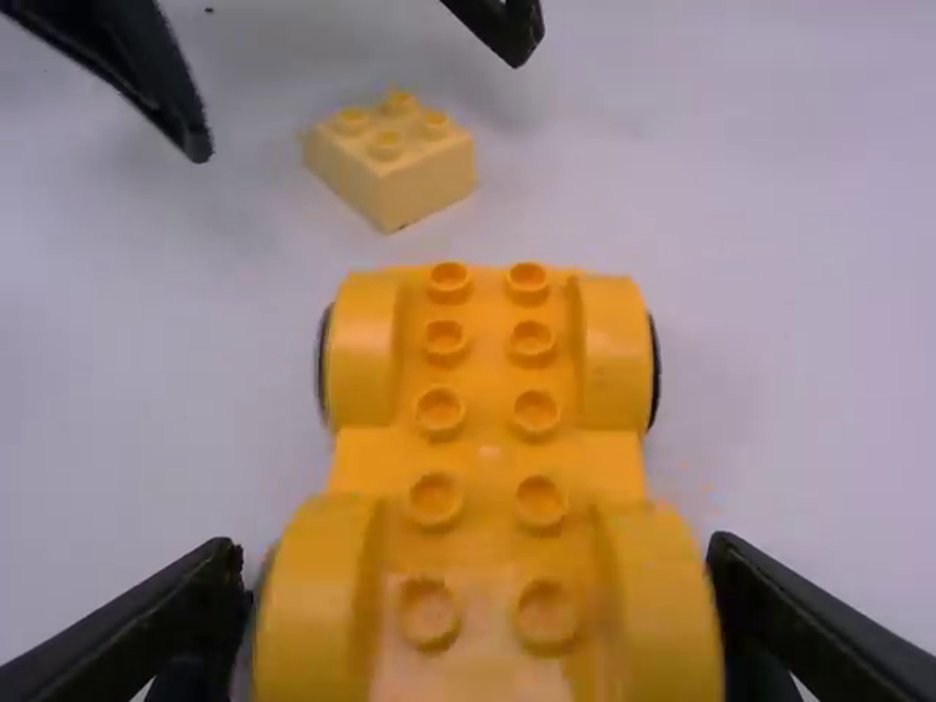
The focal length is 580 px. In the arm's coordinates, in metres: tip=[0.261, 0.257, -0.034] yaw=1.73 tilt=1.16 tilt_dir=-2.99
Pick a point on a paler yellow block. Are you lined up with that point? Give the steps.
Paler yellow block: at (398, 160)
Going straight down, the gripper lands at: (473, 568)
Offset right in the image ≈ -0.019 m
Offset up in the image ≈ 0.104 m
Image right, in the arm's axes = (cos(yaw), sin(yaw)) = (cos(1.73), sin(1.73)) = (-0.159, 0.987)
Image up, in the arm's axes = (-sin(yaw), cos(yaw)) = (-0.987, -0.159)
Move = offset right × image right + offset up × image up = -0.019 × (-0.159, 0.987) + 0.104 × (-0.987, -0.159) = (-0.100, -0.035) m
Target = tip + move = (0.261, 0.257) + (-0.100, -0.035) = (0.161, 0.222) m
Length of the move = √((-0.100)² + (-0.035)²) = 0.106 m
Lined up (within 0.02 m)? 0.106 ≥ 0.02, so no
